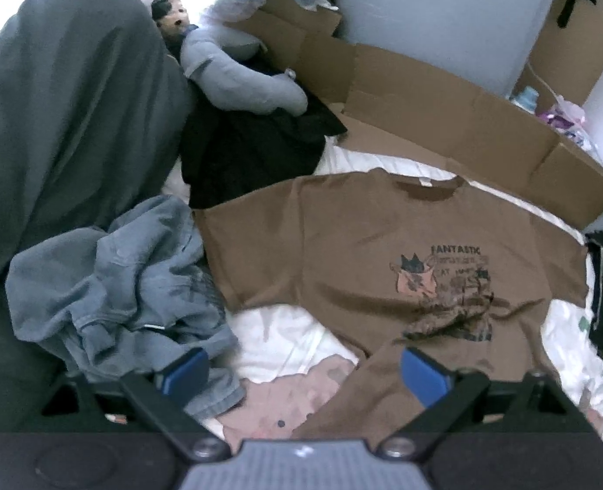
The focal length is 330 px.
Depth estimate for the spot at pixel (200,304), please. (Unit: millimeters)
approximately 401 mm
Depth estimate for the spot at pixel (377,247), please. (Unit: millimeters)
approximately 529 mm
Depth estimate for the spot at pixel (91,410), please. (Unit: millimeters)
approximately 60 mm
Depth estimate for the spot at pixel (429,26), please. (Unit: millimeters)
approximately 525 mm
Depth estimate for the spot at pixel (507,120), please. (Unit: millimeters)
approximately 554 mm
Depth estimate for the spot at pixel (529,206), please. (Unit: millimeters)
approximately 640 mm
